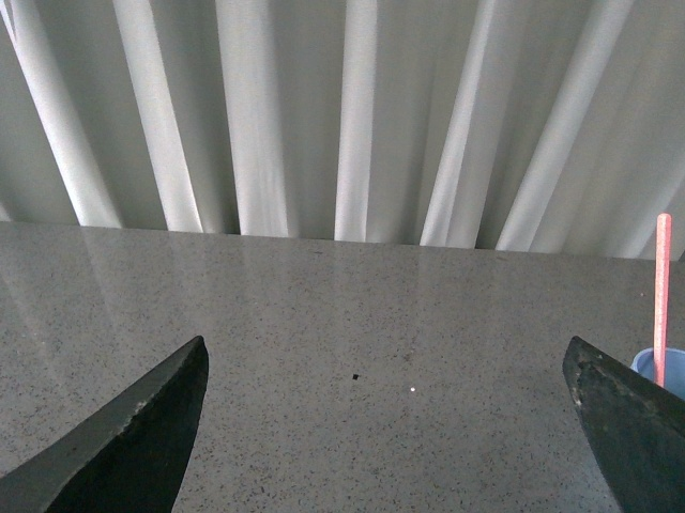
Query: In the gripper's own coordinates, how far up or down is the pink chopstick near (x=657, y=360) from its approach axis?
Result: Down: 14.6cm
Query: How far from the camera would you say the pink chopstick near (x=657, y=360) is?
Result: Approx. 30.8cm
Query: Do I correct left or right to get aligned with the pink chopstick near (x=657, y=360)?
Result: Right
